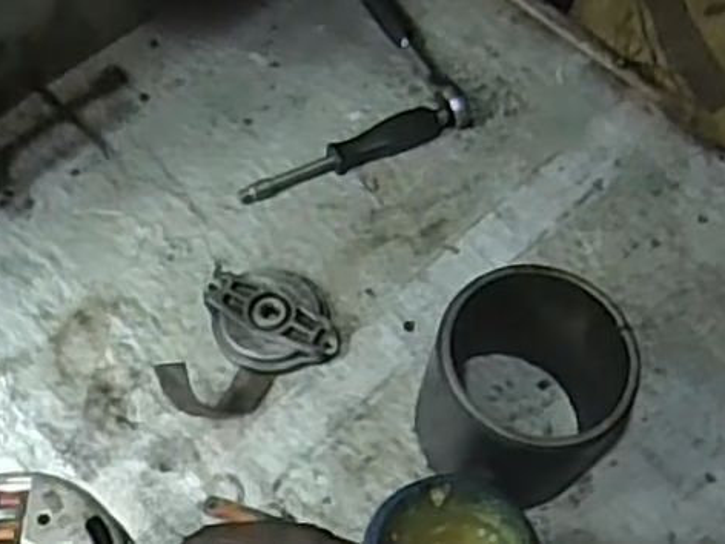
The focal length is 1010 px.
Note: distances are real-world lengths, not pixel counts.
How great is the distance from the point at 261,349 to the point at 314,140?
6.97 inches

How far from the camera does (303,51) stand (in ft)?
2.555

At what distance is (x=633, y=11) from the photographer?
76.5 cm

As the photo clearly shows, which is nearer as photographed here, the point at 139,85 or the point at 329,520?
the point at 329,520

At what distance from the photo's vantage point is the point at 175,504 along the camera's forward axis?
1.995ft

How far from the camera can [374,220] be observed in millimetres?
710

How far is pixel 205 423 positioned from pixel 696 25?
426 mm

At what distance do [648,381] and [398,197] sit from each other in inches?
8.33

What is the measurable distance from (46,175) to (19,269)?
0.249ft

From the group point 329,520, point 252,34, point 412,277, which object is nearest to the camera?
point 329,520

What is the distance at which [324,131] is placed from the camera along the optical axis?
0.743 m

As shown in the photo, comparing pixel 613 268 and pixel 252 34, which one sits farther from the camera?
pixel 252 34

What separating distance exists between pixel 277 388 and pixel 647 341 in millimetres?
249

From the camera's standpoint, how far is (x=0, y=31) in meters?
0.678

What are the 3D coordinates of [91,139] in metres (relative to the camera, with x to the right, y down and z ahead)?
(-0.196, -0.096, 0.728)

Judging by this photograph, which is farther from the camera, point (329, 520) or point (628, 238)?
point (628, 238)

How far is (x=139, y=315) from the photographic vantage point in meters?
0.663

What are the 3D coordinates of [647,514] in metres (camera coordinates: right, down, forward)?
(0.175, 0.149, 0.623)

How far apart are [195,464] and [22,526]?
1.086ft

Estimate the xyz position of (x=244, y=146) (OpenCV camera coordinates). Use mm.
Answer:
(-85, -91, 733)

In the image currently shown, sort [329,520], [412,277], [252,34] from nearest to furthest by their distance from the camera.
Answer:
[329,520]
[412,277]
[252,34]

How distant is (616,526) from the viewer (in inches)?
24.27

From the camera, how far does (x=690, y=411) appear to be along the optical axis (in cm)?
65.6
